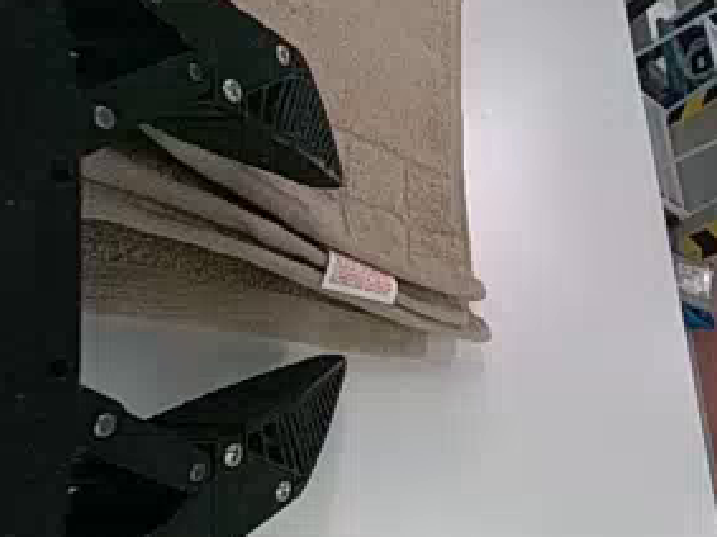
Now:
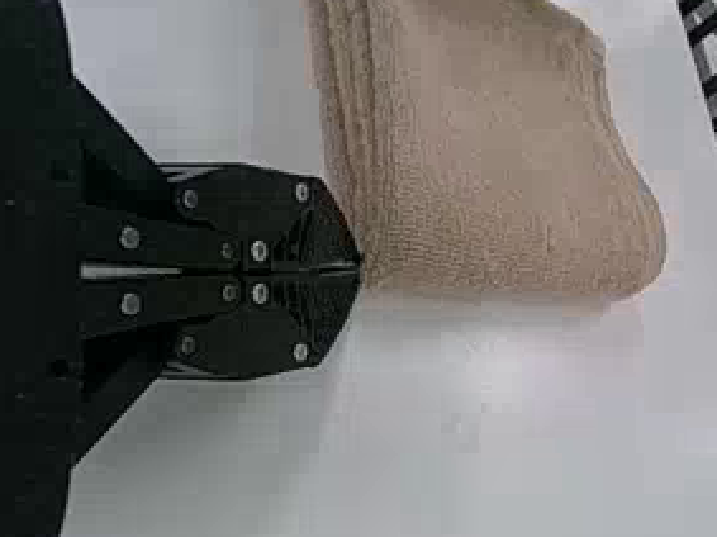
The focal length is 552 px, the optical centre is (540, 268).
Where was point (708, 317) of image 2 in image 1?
[572, 158]
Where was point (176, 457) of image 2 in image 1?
out of view
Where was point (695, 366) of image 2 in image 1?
[545, 203]
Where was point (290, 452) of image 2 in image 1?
out of view
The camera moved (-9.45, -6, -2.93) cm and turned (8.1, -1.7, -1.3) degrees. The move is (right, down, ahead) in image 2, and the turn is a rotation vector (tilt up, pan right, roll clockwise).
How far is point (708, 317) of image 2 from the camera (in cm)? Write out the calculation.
In image 1: (572, 158)
Lens distortion: small
With the camera's turn undone = (572, 158) rotated by (-8.1, 1.7, 1.3) degrees = (589, 238)
Shift in x = 589 − 708 = -119 px
Pixels from centre = 589 − 540 = 49 px
Depth = (focal length × move right − pixels from centre × move ahead) / shift = (552 × (-9.45) − 49 × (-2.93)) / (-119) = (-5216.4 − (-143.57)) / (-119) = -5072.83 / (-119) = 42.6 cm
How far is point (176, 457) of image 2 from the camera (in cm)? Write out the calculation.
In image 1: out of view, so can't triangulate
Depth ≈ 16.5 cm
